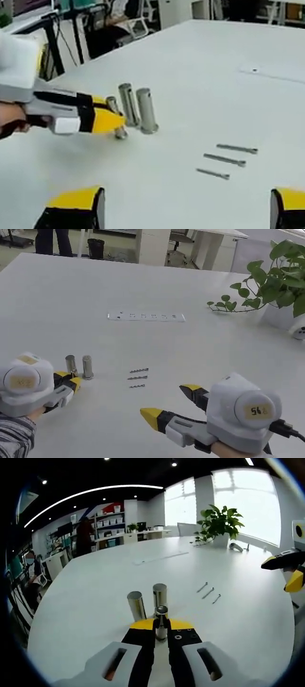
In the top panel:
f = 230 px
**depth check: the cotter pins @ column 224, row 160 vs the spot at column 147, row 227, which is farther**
the cotter pins @ column 224, row 160

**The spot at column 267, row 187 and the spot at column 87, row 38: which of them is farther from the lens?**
the spot at column 87, row 38

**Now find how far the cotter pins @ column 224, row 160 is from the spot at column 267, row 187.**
about 6.4 centimetres

